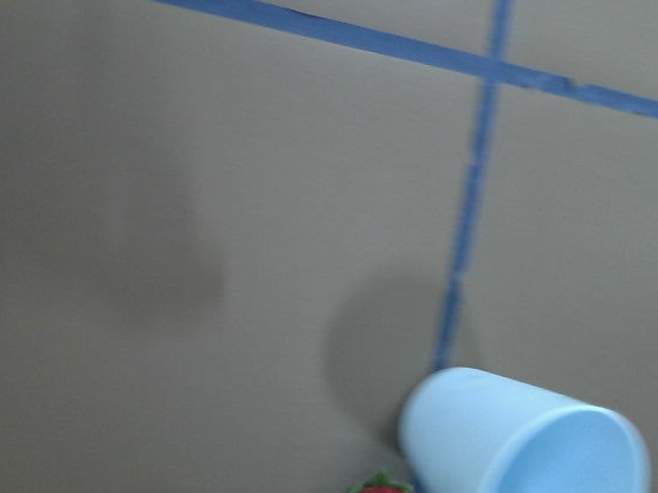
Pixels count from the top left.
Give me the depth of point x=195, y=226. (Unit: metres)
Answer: Maybe 0.229 m.
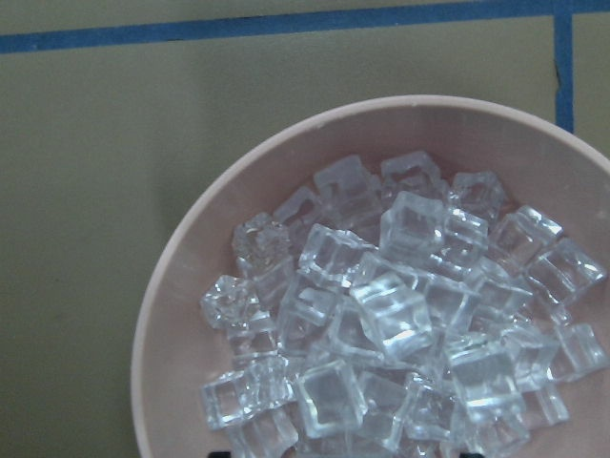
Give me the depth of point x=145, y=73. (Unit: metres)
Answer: Maybe 0.244 m.
